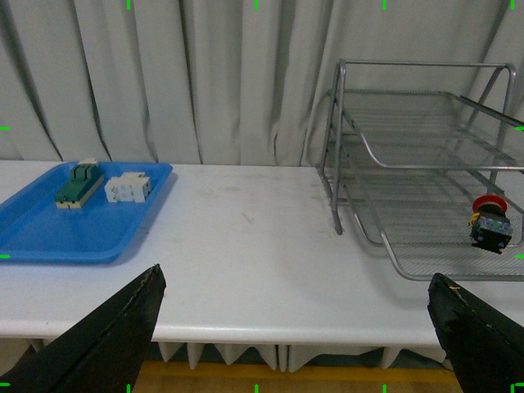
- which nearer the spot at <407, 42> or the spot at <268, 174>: The spot at <407, 42>.
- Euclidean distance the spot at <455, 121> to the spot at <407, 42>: 19 cm.
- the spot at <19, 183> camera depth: 69 cm.
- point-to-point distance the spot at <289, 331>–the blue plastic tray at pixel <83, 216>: 43 cm.
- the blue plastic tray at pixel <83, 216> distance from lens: 59 cm.
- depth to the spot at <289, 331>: 39 cm.
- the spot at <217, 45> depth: 61 cm.
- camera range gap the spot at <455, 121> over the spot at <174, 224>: 9 cm.
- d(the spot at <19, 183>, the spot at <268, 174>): 54 cm.
